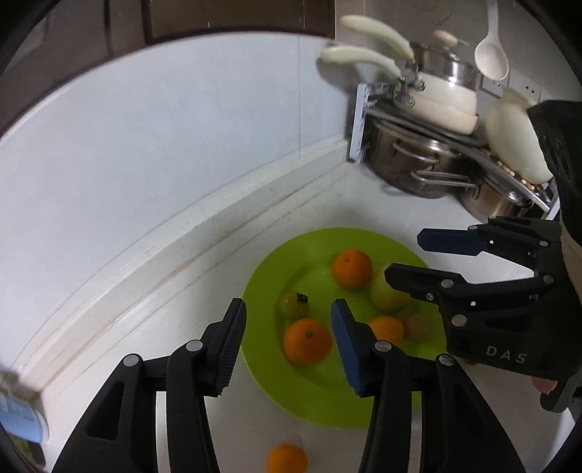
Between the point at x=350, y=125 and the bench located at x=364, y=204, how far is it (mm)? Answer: around 187 mm
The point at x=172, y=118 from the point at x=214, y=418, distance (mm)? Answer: around 279 mm
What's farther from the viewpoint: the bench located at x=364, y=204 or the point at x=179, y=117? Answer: the bench located at x=364, y=204
